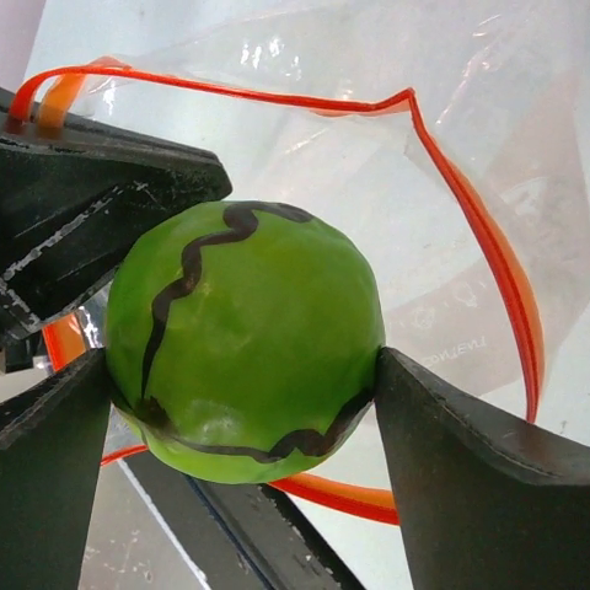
I'm curious how wide the bright green ball is. (Unit: metres) Round it.
=> 0.07
Estimate depth: the bright green ball. (Unit: metres) Round it.
=> 0.12
